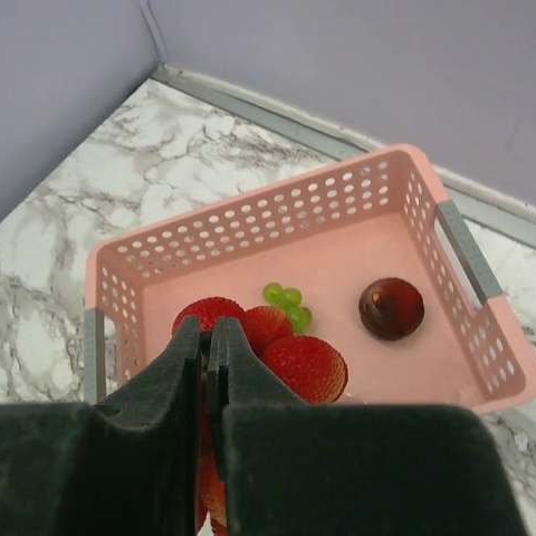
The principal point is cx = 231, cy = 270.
Prompt: In cm, what is the displacement from the camera's optical center to the food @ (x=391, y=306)? Use the axes x forward, y left, z up.
Response: [33.6, -12.3, -2.8]

